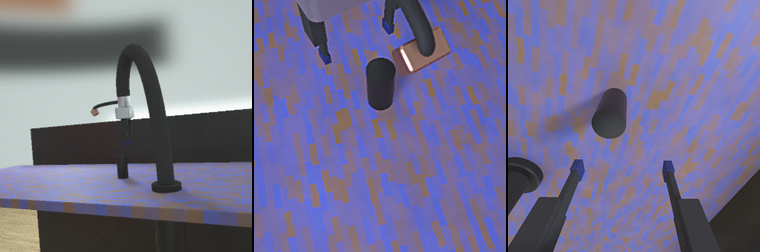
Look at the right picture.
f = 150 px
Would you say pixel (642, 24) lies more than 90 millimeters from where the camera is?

yes

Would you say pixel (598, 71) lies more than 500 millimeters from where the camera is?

no

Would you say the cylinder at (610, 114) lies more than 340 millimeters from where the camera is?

no

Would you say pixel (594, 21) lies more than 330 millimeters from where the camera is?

no

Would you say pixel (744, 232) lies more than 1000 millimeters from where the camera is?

no

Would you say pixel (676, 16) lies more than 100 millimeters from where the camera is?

yes

